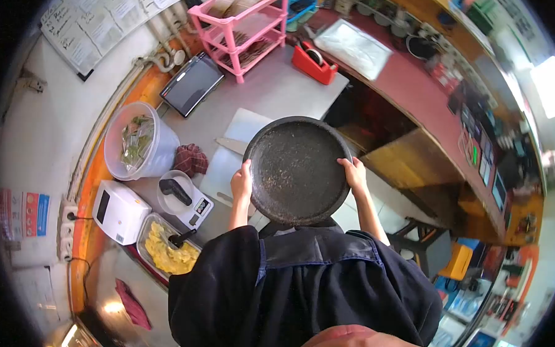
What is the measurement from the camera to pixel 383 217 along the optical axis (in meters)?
1.42

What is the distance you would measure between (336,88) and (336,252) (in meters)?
0.68

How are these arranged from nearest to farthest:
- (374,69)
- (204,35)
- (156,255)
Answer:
(204,35) → (156,255) → (374,69)

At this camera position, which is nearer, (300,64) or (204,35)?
(204,35)

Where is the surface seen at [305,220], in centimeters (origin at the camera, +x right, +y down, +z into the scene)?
(7.3, 12.2, 48.0)

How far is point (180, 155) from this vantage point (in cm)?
60.9

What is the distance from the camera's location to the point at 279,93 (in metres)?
0.72

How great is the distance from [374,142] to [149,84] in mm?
1449

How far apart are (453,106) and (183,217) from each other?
1468 mm

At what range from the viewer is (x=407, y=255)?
1032mm

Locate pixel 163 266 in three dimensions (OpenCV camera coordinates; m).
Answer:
(-0.455, 0.366, 0.589)

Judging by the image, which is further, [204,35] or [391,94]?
[391,94]

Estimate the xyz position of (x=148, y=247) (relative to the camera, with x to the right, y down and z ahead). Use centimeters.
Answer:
(-52.6, 29.5, 59.6)

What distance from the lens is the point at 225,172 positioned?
0.67m

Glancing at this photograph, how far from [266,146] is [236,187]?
0.15 metres

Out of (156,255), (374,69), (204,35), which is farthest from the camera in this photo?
(374,69)

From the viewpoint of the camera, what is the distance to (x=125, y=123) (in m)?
0.51

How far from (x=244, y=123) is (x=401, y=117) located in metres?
1.07

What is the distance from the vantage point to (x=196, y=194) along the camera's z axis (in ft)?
2.09

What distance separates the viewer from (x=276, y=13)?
1.807ft

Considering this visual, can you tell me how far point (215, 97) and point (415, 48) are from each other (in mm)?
1096

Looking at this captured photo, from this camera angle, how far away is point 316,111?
70.0cm

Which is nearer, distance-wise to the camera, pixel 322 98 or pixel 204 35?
pixel 204 35
